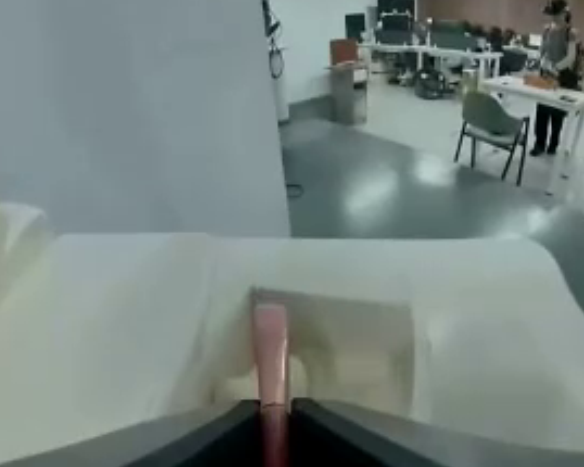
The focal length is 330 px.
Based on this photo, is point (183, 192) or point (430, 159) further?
point (430, 159)

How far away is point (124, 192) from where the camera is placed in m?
0.44

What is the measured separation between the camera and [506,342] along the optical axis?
21.5 cm

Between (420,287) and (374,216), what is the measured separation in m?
1.86

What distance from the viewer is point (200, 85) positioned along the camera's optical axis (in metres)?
0.46

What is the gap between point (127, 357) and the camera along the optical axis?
0.441ft

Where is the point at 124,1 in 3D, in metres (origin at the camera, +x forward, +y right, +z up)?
(0.347, -0.213, 0.306)

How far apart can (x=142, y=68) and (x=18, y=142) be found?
0.19 m

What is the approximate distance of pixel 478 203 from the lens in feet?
6.99

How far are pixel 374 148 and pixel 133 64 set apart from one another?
2.74 metres

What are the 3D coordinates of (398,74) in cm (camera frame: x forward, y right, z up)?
(461.3, 161.9, 239.5)

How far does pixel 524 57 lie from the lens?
355.7cm

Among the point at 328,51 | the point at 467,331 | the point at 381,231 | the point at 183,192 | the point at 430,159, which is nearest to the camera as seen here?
the point at 467,331

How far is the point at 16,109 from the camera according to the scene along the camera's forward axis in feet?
1.01

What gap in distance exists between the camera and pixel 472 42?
391.3cm

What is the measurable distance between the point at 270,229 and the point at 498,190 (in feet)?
7.43

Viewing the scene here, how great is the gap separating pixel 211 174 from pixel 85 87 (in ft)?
0.77

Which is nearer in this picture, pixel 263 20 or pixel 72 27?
pixel 72 27

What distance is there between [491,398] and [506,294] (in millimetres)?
105

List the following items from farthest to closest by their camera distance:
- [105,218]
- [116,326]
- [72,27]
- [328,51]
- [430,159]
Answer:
[328,51], [430,159], [105,218], [72,27], [116,326]

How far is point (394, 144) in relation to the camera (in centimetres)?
295.3

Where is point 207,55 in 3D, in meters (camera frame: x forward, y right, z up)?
(0.449, -0.124, 0.268)

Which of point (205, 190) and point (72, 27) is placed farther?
point (205, 190)
